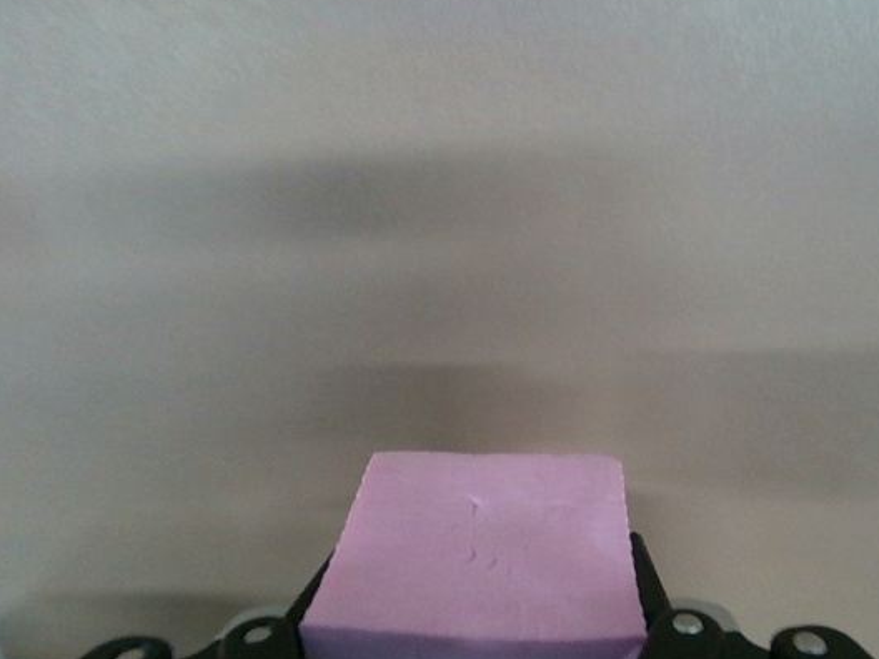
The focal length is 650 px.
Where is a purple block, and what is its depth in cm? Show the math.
Pixel: (476, 599)
Edge pixels: (320, 586), (635, 586)
Apparent size = 635 - 320 = 315 px
Real size: about 6.2 cm
Depth = focal length * real size / apparent size = 650 * 6.2 / 315 = 12.8 cm
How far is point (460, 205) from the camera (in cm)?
24.8
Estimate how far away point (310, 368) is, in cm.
27.9
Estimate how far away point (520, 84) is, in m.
0.231
